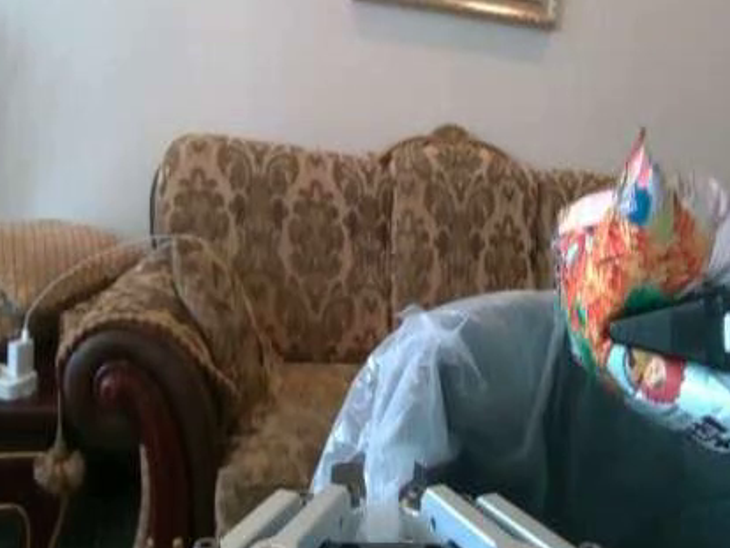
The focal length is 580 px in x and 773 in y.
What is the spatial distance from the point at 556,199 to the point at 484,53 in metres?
0.567

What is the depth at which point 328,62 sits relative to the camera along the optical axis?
6.665ft

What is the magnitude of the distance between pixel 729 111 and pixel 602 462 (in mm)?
2619

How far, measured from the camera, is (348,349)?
1.769 metres

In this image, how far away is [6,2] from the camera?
1.779 meters

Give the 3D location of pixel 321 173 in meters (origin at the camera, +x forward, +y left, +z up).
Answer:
(1.799, 0.138, 0.239)

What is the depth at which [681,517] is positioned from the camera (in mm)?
262

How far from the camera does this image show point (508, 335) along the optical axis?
0.821ft

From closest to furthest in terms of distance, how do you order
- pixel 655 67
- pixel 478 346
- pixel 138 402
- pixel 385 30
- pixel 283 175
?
pixel 478 346
pixel 138 402
pixel 283 175
pixel 385 30
pixel 655 67

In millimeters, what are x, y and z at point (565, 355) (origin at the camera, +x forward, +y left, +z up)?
(263, -91, -28)

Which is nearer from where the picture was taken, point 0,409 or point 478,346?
point 478,346

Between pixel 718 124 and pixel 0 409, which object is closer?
pixel 0 409

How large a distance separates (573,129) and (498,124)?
320 millimetres

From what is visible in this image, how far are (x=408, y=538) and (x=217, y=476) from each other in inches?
43.79

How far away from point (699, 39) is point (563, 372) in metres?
2.536

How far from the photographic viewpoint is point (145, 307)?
1201 mm

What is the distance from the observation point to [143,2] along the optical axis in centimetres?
187.0

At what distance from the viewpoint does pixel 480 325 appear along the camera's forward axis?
0.243m

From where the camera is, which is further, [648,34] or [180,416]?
[648,34]

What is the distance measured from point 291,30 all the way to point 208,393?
1142 mm

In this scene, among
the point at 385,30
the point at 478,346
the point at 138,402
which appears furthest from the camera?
the point at 385,30

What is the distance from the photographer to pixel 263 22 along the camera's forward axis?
1.964 m

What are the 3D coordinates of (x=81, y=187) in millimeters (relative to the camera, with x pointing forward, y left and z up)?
(1884, 950, 218)
